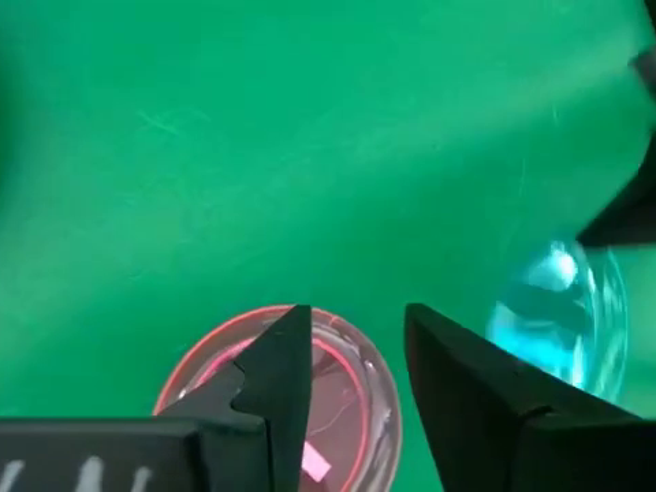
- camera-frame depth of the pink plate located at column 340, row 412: 28.6 cm
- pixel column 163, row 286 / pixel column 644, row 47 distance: 51.8 cm
